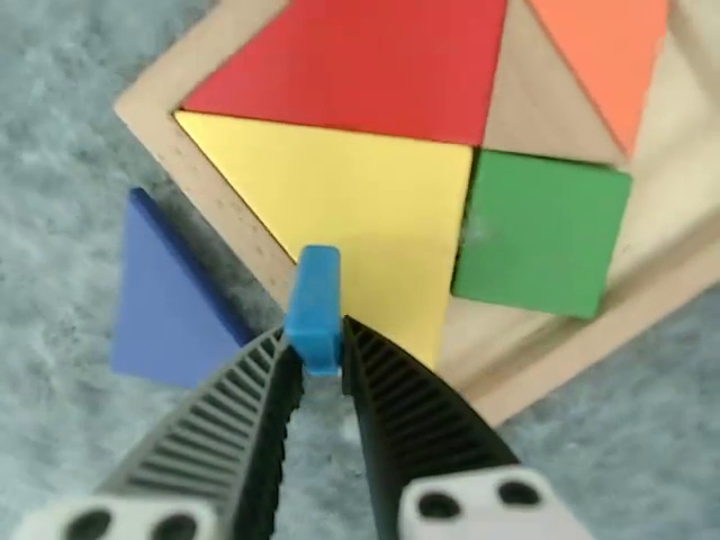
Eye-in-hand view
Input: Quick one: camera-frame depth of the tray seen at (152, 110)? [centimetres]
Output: It's 12 cm away.
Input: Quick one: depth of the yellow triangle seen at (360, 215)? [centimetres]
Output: It's 12 cm away.
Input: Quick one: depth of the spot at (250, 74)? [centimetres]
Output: It's 11 cm away.
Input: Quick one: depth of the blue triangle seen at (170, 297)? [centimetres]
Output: It's 13 cm away.
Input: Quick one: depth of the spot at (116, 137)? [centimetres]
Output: It's 13 cm away.
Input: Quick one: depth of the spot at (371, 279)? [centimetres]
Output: It's 13 cm away.
